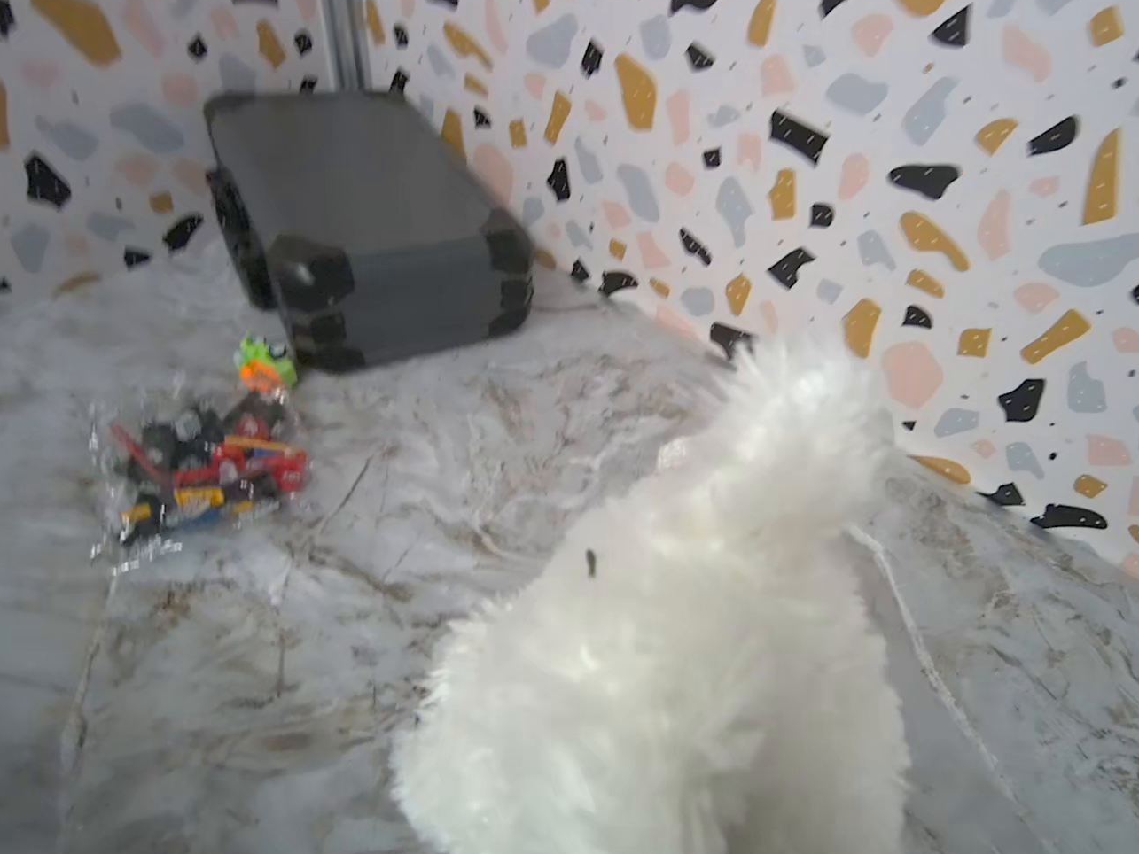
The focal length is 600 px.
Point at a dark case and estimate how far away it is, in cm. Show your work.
Pixel: (373, 242)
Edges: (227, 245), (481, 188)
Apparent size = sqrt((481 - 227)^2 + (245 - 188)^2) = 260 px
Physical size: about 22.1 cm
Distance from the camera = focal length * physical size / apparent size = 600 * 22.1 / 260 = 51.0 cm
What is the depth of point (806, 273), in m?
0.572
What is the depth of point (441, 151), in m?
0.606
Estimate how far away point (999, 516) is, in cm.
54.3
